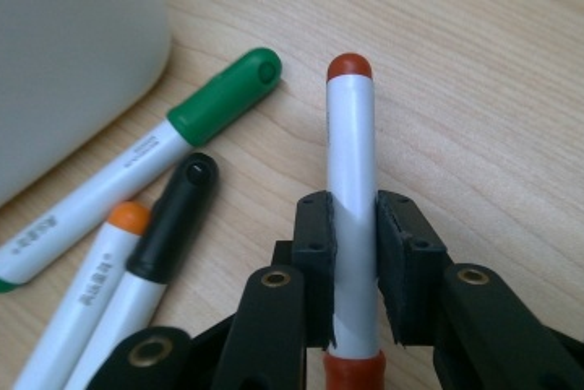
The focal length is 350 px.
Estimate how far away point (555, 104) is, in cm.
13.3
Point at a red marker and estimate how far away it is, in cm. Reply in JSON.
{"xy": [354, 359], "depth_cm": 8.6}
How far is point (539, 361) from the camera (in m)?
0.048
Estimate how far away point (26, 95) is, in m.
0.105
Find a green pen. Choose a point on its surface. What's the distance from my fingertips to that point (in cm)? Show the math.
Where the fingertips would meet: at (350, 215), depth: about 11.2 cm
Green pen: at (240, 85), depth: about 12.9 cm
Ahead = object depth - fingertip depth = 12.9 - 11.2 = 1.7 cm
Right of the fingertips: about -3.9 cm
Down from the fingertips: about -4.7 cm
Total distance = sqrt(ahead^2 + right^2 + down^2) = sqrt(1.7^2 + (-3.9)^2 + (-4.7)^2) = 6.3 cm
